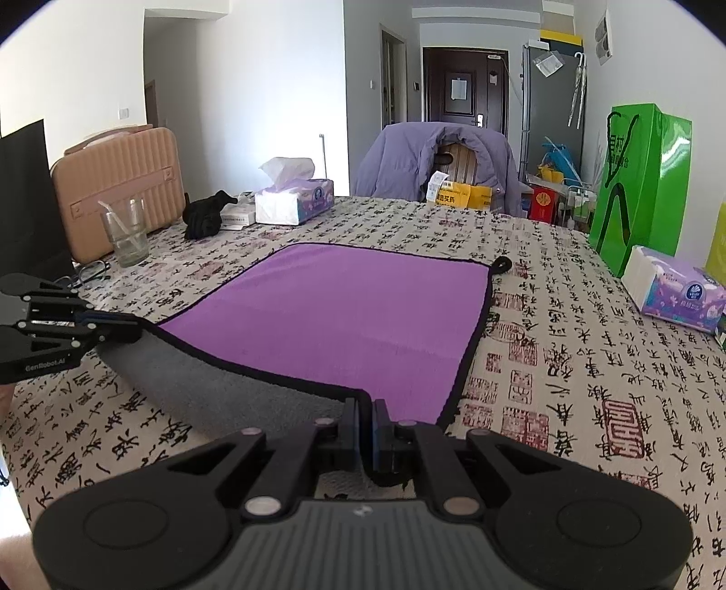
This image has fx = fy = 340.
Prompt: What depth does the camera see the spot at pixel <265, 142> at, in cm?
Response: Approximately 285.2cm.

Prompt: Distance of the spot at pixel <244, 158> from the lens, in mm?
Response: Approximately 3048mm.

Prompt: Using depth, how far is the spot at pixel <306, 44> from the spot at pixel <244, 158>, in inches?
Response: Approximately 54.1in.

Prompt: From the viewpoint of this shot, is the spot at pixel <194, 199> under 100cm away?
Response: No.

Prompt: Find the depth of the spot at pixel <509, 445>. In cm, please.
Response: Approximately 7.6cm.

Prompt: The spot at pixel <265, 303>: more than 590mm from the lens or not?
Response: No.

